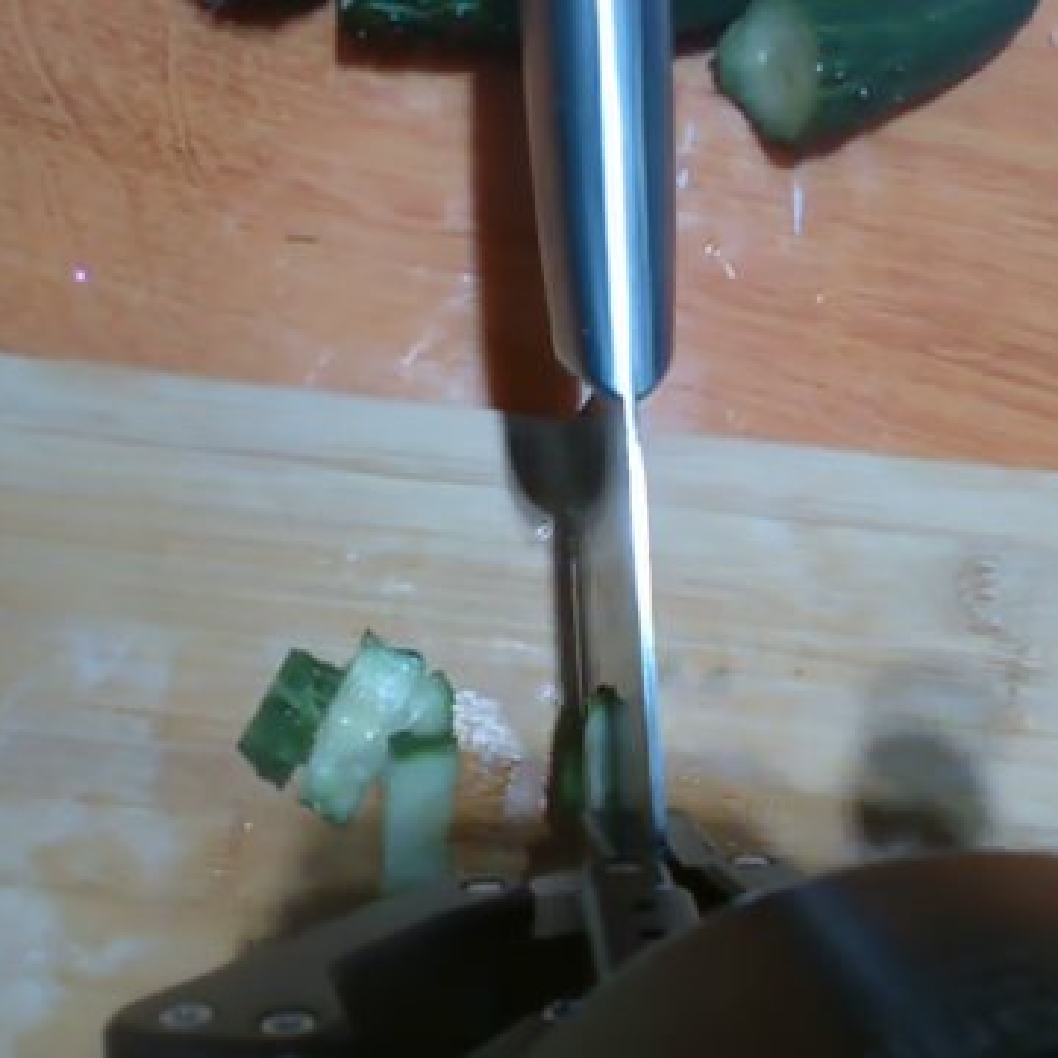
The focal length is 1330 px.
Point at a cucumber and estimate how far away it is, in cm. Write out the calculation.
Location: (827, 63)
Opposite edges: (718, 73), (974, 73)
Apparent span = 974 − 718 = 256 px
Actual span ≈ 5.7 cm
Distance from the camera = focal length × actual span ÷ apparent span = 1330 × 5.7 ÷ 256 = 29.6 cm
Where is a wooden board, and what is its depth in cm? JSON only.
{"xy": [24, 548], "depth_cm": 28.6}
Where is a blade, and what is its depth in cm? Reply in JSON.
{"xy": [624, 577], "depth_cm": 19.3}
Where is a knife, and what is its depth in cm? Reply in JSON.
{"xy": [586, 210], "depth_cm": 19.5}
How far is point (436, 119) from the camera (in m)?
0.31
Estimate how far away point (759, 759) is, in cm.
27.5
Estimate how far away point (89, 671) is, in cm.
28.2
